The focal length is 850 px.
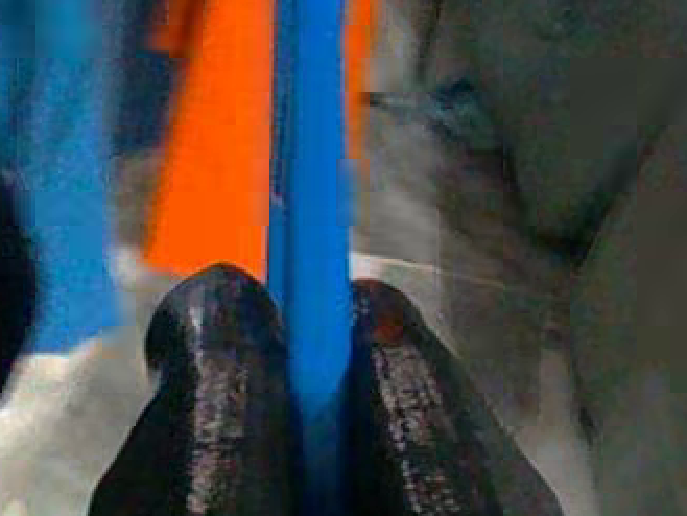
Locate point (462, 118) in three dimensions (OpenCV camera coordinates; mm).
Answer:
(160, -193, 1200)

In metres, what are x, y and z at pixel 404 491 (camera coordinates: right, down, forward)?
(0.004, 0.018, 0.063)

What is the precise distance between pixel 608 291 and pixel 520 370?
0.464 ft

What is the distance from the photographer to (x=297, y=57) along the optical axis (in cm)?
7.8

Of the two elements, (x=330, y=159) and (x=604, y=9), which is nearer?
(x=330, y=159)

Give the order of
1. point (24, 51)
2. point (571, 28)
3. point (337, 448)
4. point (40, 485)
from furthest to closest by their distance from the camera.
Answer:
point (571, 28) → point (40, 485) → point (24, 51) → point (337, 448)

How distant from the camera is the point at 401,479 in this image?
6.4cm

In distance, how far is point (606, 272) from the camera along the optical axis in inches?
35.99

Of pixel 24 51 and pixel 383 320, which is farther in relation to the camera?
pixel 24 51

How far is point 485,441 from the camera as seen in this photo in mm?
69

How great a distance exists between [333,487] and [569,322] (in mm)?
948

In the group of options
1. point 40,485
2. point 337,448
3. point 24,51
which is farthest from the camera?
point 40,485

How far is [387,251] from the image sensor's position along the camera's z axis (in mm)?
1053

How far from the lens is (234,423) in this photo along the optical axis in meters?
0.068

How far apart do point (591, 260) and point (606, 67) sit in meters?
0.205

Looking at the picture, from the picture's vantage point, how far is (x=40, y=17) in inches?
22.32

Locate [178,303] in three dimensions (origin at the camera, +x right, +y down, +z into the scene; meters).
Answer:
(-0.019, 0.005, 0.092)

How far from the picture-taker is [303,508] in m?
0.070

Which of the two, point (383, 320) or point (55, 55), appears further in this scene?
point (55, 55)

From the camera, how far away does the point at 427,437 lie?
67mm

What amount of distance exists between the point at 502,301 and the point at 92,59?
1.965 ft

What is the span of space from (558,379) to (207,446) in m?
0.962

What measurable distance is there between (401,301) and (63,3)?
559mm
